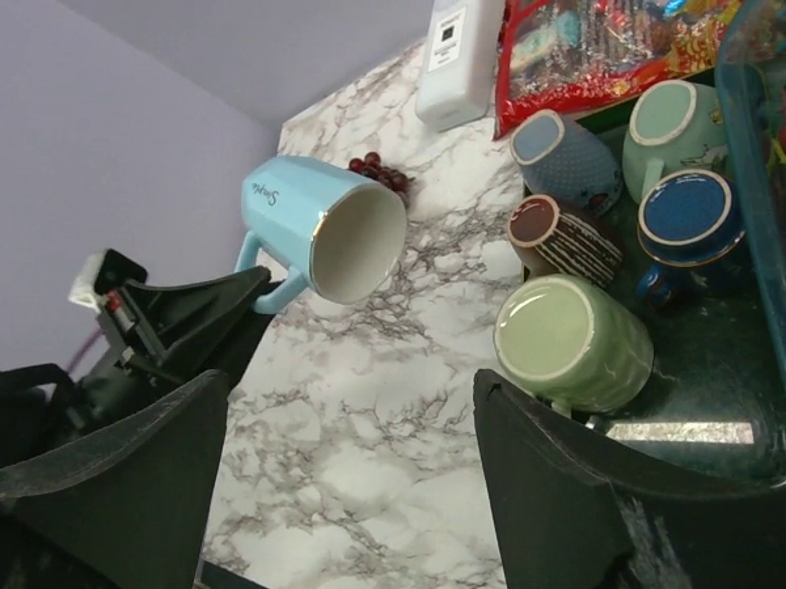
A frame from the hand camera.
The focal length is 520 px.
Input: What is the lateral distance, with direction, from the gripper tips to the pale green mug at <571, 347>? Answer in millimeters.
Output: Right 134 mm
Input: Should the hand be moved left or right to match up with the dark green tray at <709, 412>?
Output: Right
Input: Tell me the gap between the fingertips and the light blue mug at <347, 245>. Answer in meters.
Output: ~0.220 m
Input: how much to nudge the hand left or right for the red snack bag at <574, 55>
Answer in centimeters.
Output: Right 19.3 cm
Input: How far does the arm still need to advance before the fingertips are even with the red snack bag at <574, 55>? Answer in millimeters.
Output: ~392 mm
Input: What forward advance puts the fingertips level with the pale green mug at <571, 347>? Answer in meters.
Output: ~0.112 m
